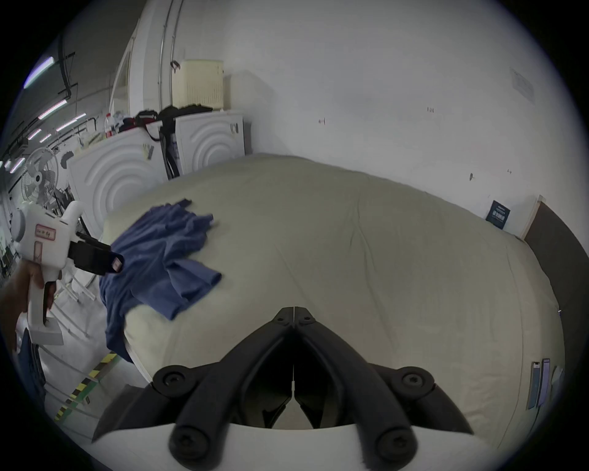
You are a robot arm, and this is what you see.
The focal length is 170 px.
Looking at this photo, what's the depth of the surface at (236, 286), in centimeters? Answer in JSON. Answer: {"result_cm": 28.6}
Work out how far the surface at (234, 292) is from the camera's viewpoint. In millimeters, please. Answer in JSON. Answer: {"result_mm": 276}
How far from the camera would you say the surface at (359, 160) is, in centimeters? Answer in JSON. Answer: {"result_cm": 97.5}
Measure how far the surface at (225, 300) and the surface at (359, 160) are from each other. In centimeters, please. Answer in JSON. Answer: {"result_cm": 105.4}
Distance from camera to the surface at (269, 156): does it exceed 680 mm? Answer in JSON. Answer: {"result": true}
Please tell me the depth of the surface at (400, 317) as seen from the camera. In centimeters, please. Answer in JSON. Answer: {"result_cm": 23.2}
